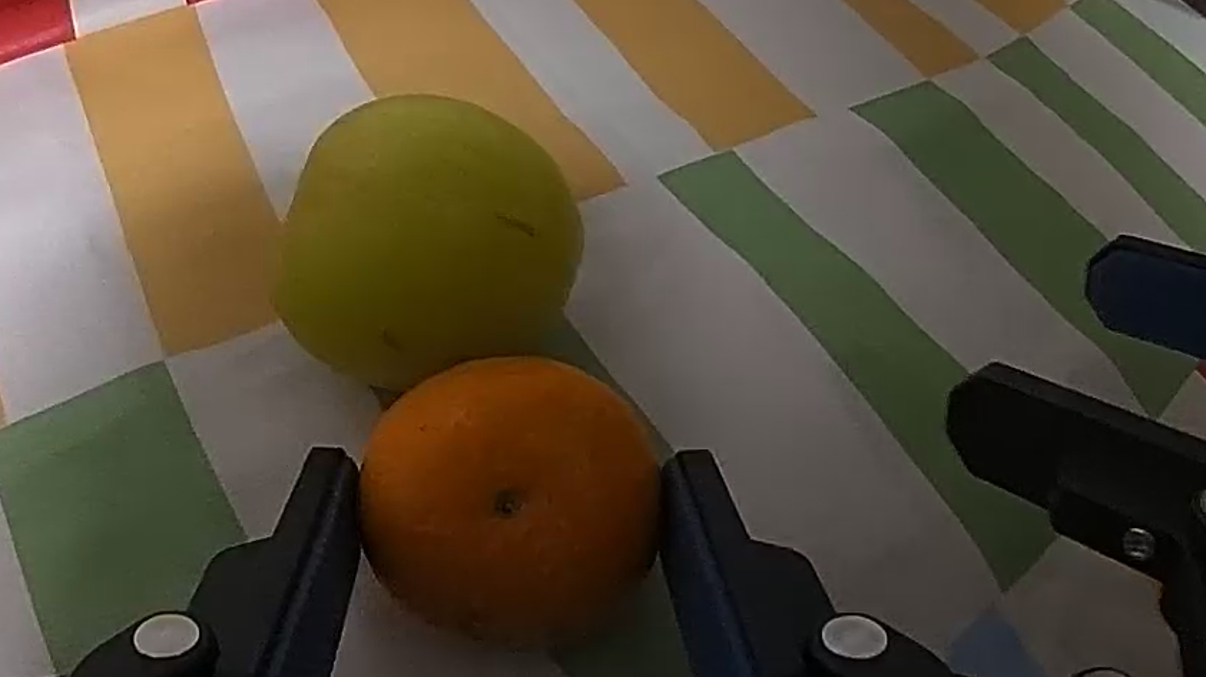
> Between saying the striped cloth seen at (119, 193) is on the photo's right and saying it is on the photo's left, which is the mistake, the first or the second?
the first
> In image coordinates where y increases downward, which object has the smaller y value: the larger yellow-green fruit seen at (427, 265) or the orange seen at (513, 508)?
the larger yellow-green fruit
